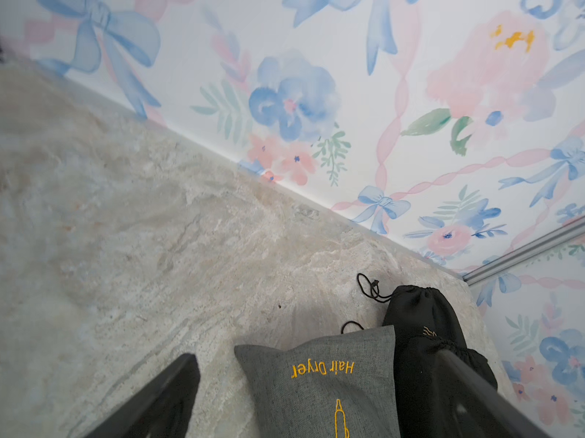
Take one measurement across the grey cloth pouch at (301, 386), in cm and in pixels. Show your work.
True size ≈ 17.7 cm
Edges: (250, 389), (393, 382)
Size in pixels = √((393 − 250)² + (389 − 382)²) = 143 px
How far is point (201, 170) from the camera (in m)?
0.409
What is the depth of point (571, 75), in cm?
41.2
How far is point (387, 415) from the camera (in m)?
0.300
